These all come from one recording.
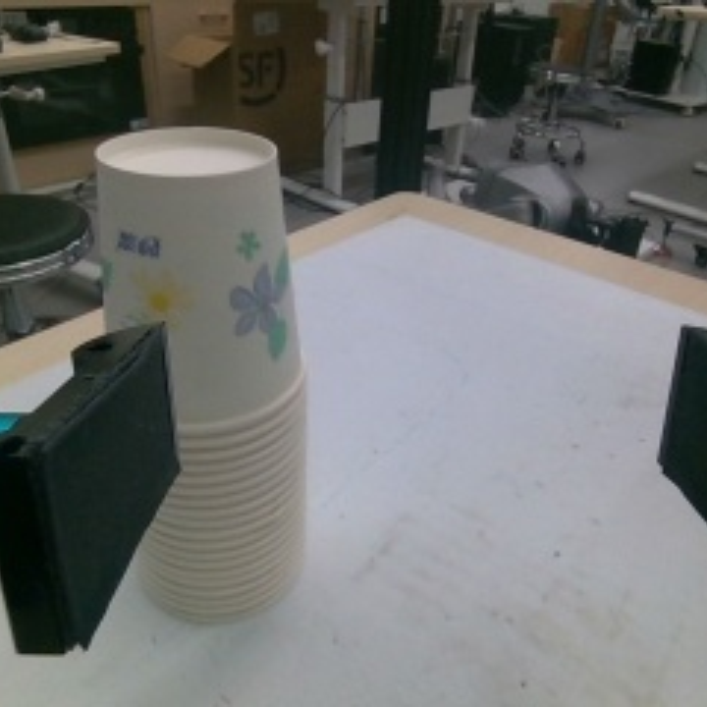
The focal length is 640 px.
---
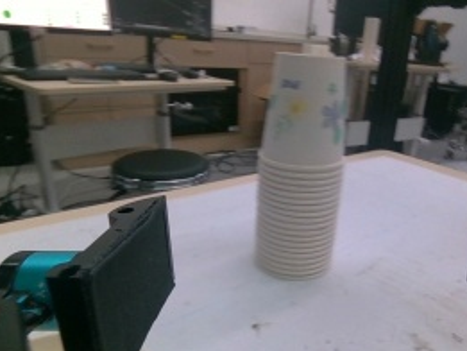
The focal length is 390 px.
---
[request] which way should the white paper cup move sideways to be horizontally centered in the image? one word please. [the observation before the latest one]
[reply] right
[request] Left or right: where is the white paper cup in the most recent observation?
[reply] right
